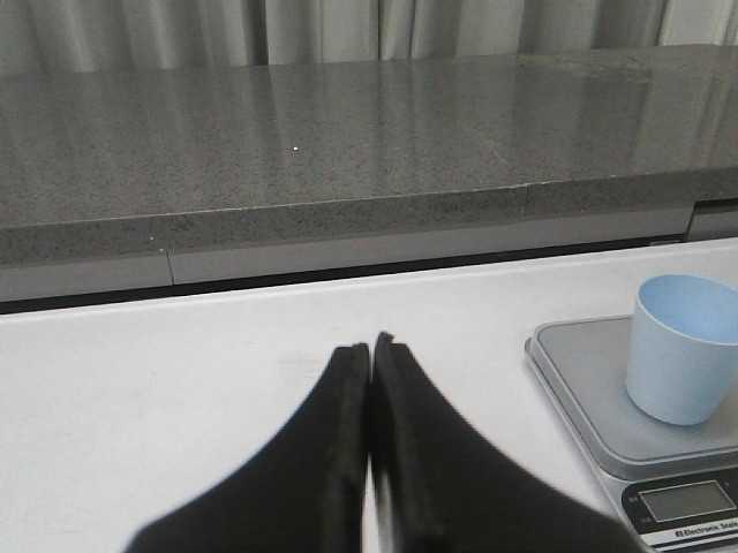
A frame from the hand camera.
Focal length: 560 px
<question>Does the spot at pixel column 659, row 270 lie beyond 30 cm of the camera?
(A) No (B) Yes</question>
<answer>(B) Yes</answer>
<question>From the camera, how far is the spot at pixel column 313, row 158?
(A) 37.8 cm (B) 67.1 cm</question>
<answer>(B) 67.1 cm</answer>
<question>depth from camera for the spot at pixel column 284, row 73
(A) 105.2 cm (B) 55.8 cm</question>
<answer>(A) 105.2 cm</answer>
<question>Is it the spot at pixel column 412, row 168 or the spot at pixel column 132, row 377 that's farther from the camera?
(A) the spot at pixel column 412, row 168 (B) the spot at pixel column 132, row 377</question>
<answer>(A) the spot at pixel column 412, row 168</answer>
<question>How much distance lies between the spot at pixel column 132, row 377 and the spot at pixel column 659, row 270, point to point?
(A) 36.6 cm (B) 54.7 cm</question>
<answer>(B) 54.7 cm</answer>
